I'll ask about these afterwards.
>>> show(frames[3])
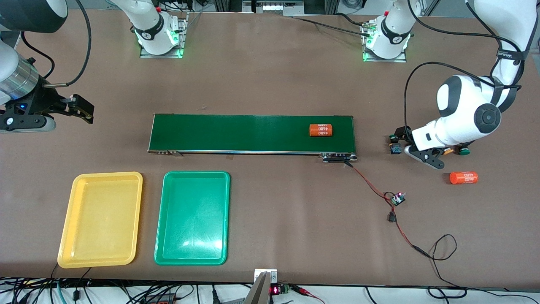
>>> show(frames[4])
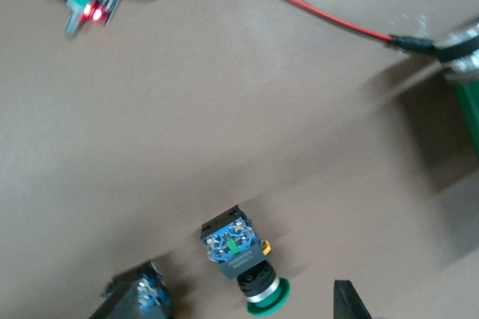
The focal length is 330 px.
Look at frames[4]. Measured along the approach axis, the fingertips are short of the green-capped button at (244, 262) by 3 inches.
